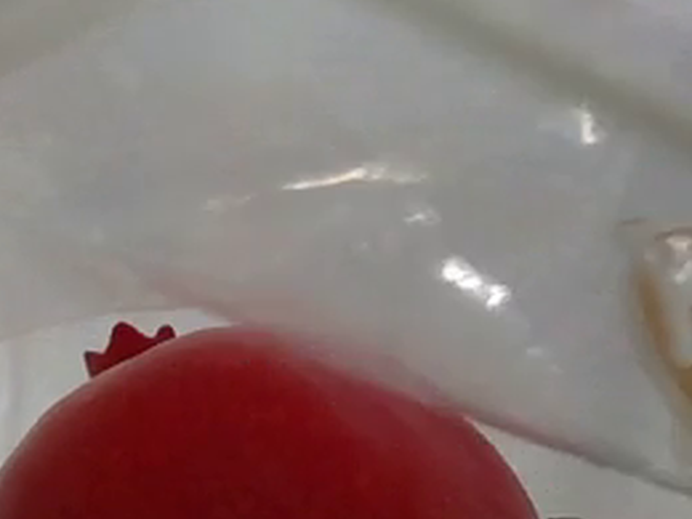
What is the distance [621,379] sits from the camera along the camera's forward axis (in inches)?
10.51

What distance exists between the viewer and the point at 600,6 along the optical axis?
27.6cm

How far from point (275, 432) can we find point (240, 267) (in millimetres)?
165

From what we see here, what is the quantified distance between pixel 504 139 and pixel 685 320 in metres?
0.065

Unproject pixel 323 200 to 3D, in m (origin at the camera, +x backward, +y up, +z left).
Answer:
(-0.279, 0.015, 0.006)

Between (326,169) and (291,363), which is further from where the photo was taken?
(326,169)

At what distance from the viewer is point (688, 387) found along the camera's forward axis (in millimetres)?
264

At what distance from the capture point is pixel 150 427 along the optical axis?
0.118 m

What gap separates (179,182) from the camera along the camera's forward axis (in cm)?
28.4

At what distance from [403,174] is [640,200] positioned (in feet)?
0.197

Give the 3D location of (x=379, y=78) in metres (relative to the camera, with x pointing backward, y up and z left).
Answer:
(-0.283, 0.046, -0.008)

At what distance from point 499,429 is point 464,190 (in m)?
0.062

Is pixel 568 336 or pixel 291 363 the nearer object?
pixel 291 363

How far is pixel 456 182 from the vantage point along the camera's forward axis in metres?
0.276

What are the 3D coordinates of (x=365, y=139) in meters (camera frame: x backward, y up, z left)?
(-0.280, 0.030, -0.005)

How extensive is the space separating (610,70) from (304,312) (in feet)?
0.322

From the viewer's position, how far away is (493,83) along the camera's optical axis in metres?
0.279

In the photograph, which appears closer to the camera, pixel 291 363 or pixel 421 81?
pixel 291 363

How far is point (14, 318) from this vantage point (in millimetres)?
286

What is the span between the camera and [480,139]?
0.278 metres

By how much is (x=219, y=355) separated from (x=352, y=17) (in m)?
0.173
